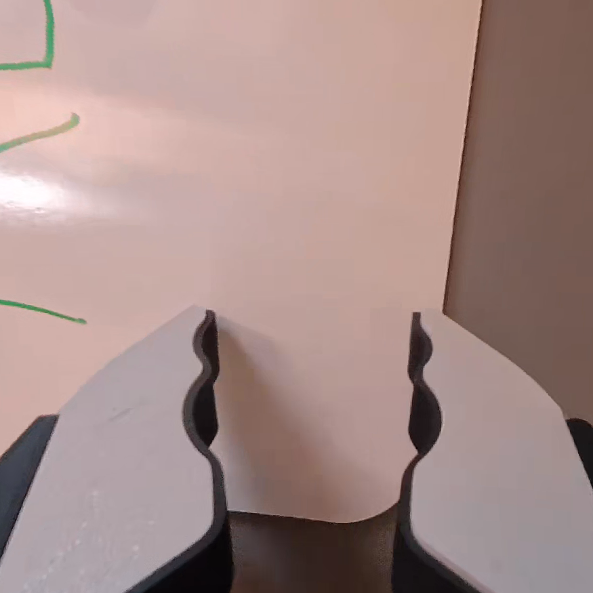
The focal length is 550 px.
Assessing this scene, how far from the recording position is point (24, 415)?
0.486 ft

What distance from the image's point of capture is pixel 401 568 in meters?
0.071

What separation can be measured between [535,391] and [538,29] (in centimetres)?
11.0

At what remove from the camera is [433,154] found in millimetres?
153

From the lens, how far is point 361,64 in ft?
0.508

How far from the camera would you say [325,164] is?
153 millimetres

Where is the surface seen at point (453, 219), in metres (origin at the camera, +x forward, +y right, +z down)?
(0.152, 0.043, -0.021)

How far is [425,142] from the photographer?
15.3 centimetres

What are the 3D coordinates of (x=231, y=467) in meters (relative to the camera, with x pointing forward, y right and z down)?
(0.147, -0.018, 0.047)

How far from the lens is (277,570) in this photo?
14.4 centimetres

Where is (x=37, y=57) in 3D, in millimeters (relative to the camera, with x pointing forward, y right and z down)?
(156, -68, -62)

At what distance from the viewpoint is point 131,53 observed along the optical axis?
0.156 m

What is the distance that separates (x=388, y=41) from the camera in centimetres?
15.5
